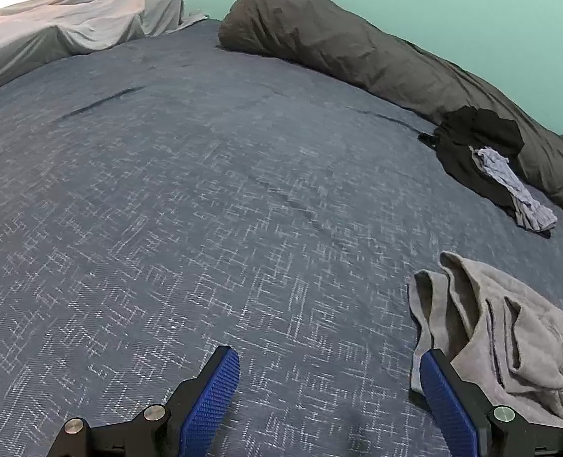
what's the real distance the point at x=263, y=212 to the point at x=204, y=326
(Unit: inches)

5.0

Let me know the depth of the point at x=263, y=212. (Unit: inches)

11.0

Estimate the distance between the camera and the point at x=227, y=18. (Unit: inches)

27.6

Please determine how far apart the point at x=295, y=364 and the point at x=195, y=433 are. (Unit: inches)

4.8

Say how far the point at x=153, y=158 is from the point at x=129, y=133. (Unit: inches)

2.8

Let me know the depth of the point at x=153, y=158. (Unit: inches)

11.9

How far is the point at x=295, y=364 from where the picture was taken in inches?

7.0

